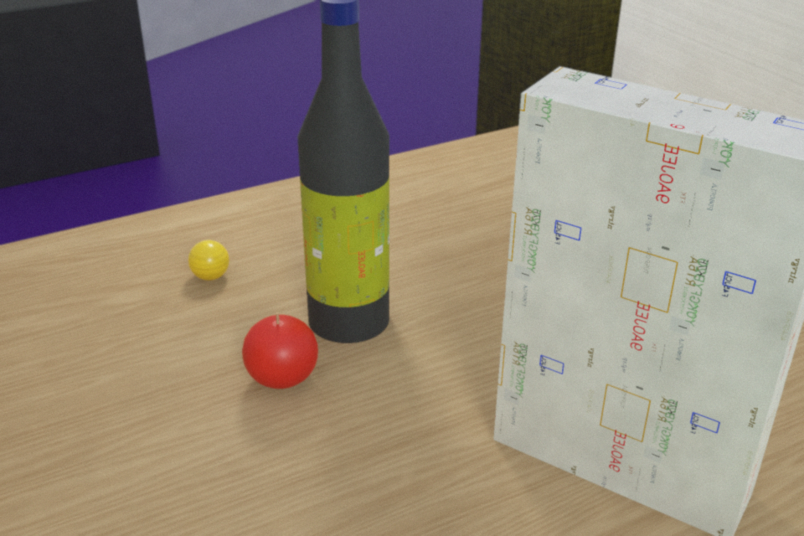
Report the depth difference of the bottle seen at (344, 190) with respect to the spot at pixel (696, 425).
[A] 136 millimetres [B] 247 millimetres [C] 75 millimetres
A
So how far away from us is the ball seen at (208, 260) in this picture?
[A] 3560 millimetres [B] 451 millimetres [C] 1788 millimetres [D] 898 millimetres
D
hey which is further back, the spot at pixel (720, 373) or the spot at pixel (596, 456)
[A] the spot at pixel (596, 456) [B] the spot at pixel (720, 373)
A
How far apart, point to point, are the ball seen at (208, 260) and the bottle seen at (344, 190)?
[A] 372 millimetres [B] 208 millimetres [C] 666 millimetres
B
